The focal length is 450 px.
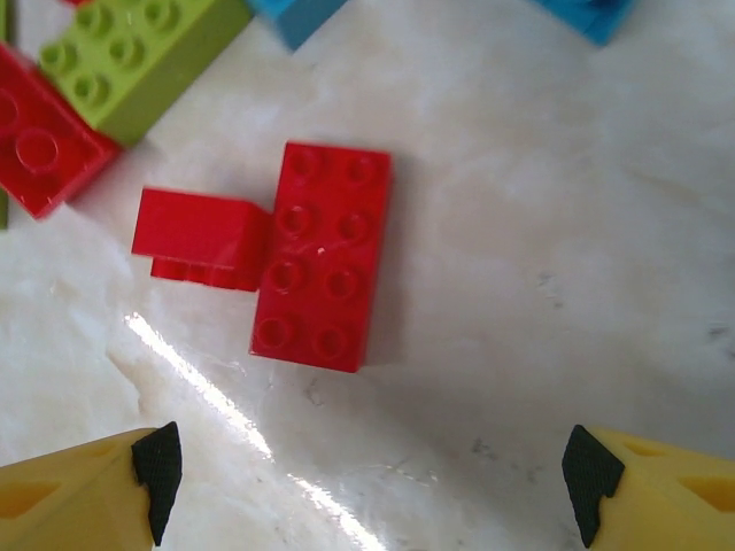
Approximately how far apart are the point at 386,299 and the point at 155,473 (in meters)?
0.08

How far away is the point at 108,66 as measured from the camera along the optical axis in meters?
0.14

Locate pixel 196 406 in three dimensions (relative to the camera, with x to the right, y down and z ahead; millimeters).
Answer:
(-57, 42, 149)

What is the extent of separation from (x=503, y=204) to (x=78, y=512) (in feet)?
0.42

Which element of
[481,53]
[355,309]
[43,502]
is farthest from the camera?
[481,53]

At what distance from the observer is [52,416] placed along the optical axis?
0.509 feet

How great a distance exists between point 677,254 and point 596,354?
39 mm

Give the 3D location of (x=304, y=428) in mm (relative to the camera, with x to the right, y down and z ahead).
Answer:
(-20, 48, 145)

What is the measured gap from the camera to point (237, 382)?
0.15 m

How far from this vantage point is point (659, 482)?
6.6cm

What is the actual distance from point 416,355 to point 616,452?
7.2 cm

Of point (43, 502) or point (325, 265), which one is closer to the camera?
point (43, 502)

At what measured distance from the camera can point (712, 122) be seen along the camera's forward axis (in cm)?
13.7

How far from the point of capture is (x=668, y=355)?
0.13 metres

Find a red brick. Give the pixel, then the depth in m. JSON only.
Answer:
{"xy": [323, 258], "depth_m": 0.129}

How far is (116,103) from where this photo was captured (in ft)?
0.46

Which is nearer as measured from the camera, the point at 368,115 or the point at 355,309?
the point at 355,309

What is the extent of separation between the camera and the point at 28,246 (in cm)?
16.1
